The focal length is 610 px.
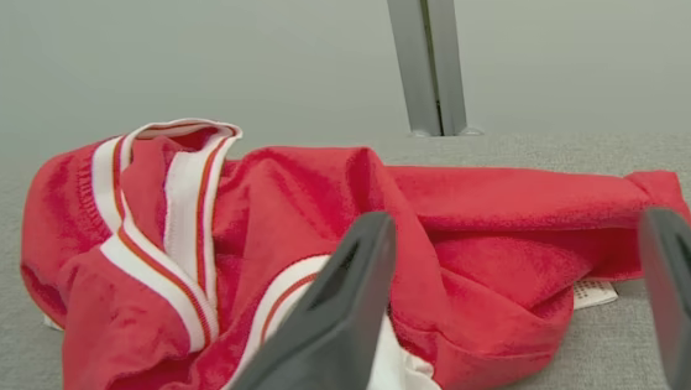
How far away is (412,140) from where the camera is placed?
18.77 inches

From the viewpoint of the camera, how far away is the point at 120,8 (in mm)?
842

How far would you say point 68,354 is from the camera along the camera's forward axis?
0.262m

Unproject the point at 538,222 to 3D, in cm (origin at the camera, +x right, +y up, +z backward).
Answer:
(8.3, -1.2, -25.4)

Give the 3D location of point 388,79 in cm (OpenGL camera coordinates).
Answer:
(5.7, 14.4, -77.8)

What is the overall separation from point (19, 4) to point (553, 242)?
843 mm

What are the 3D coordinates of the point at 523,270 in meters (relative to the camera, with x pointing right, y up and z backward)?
(0.075, -0.032, -0.252)

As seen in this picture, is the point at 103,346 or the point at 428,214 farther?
the point at 428,214

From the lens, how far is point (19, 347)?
1.105 ft

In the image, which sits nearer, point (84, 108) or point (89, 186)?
point (89, 186)

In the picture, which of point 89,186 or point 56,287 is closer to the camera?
point 56,287

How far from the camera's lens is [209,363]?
256mm

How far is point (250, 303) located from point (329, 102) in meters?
0.585

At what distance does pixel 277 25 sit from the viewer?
2.577 feet

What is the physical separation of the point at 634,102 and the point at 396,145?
39.0 cm

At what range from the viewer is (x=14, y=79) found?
950 millimetres

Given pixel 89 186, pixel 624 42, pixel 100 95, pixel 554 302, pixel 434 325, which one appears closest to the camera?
pixel 434 325

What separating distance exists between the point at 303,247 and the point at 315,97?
588 millimetres

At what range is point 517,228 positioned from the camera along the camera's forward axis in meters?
0.258

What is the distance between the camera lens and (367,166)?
11.15 inches

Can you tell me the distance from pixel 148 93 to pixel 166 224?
24.96 inches

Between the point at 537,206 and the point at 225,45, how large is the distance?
2.095 feet

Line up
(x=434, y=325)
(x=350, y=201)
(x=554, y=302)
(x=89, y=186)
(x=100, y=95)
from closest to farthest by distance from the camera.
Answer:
(x=434, y=325) < (x=554, y=302) < (x=350, y=201) < (x=89, y=186) < (x=100, y=95)
